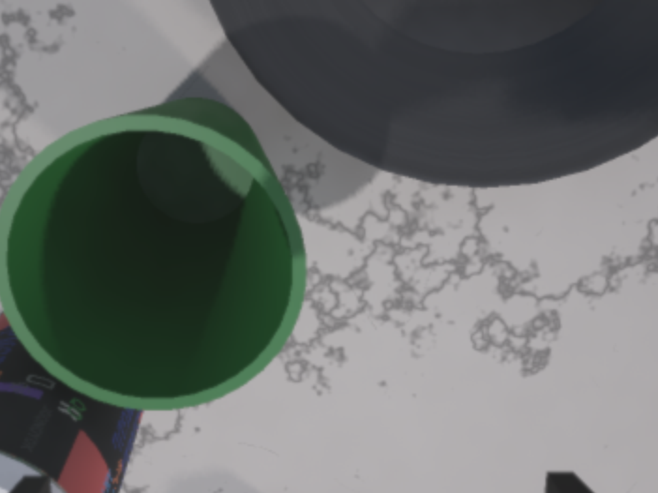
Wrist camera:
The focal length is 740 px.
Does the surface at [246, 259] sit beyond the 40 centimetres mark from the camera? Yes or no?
No
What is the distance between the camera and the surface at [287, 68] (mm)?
Approximately 230 millimetres
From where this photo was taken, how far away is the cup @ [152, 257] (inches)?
Approximately 8.9 inches
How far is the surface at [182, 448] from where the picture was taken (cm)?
Approximately 29.3 centimetres
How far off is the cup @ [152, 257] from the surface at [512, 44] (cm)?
Approximately 13.7 centimetres
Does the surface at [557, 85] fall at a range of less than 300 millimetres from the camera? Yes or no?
Yes
